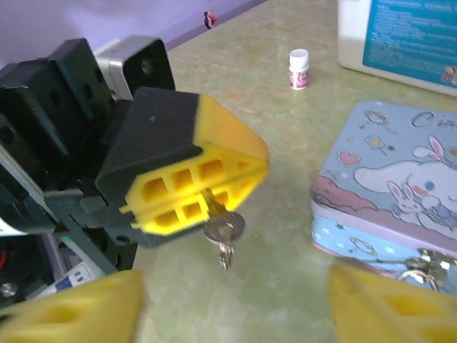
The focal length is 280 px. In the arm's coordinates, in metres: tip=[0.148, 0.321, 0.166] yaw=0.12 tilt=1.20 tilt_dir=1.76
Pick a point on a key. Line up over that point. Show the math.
Key: pixel (224, 226)
Going straight down, the gripper lands: below the image
Gap right in the image ≈ -0.004 m
Gap up in the image ≈ 0.020 m
Image right, in the arm's axes = (cos(yaw), sin(yaw)) = (cos(0.12), sin(0.12)) = (0.993, 0.120)
Image up, in the arm's axes = (-sin(yaw), cos(yaw)) = (-0.120, 0.993)
Move = gap right × image right + gap up × image up = -0.004 × (0.993, 0.120) + 0.020 × (-0.120, 0.993) = (-0.006, 0.019) m
Target = tip + move = (0.148, 0.321) + (-0.006, 0.019) = (0.142, 0.340) m
Distance to move = √((-0.006)² + 0.019²) = 0.01992 m
Lined up already (within 0.02 m)? 0.01992 < 0.02, so yes
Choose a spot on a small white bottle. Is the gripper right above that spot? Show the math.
Small white bottle: pixel (298, 57)
Going straight down, the gripper lands: below the image
Gap right in the image ≈ 0.079 m
Gap up in the image ≈ 0.336 m
Image right, in the arm's axes = (cos(yaw), sin(yaw)) = (cos(0.12), sin(0.12)) = (0.993, 0.120)
Image up, in the arm's axes = (-sin(yaw), cos(yaw)) = (-0.120, 0.993)
Move = gap right × image right + gap up × image up = 0.079 × (0.993, 0.120) + 0.336 × (-0.120, 0.993) = (0.038, 0.343) m
Target = tip + move = (0.148, 0.321) + (0.038, 0.343) = (0.186, 0.664) m
Distance to move = √(0.038² + 0.343²) = 0.345 m
Lined up (within 0.02 m)? 0.345 ≥ 0.02, so no
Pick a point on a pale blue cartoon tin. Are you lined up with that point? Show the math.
Pale blue cartoon tin: pixel (384, 201)
Going straight down, the gripper lands: below the image
Gap right in the image ≈ 0.091 m
Gap up in the image ≈ 0.077 m
Image right, in the arm's axes = (cos(yaw), sin(yaw)) = (cos(0.12), sin(0.12)) = (0.993, 0.120)
Image up, in the arm's axes = (-sin(yaw), cos(yaw)) = (-0.120, 0.993)
Move = gap right × image right + gap up × image up = 0.091 × (0.993, 0.120) + 0.077 × (-0.120, 0.993) = (0.081, 0.087) m
Target = tip + move = (0.148, 0.321) + (0.081, 0.087) = (0.229, 0.408) m
Distance to move = √(0.081² + 0.087²) = 0.119 m
Lined up (within 0.02 m)? 0.119 ≥ 0.02, so no
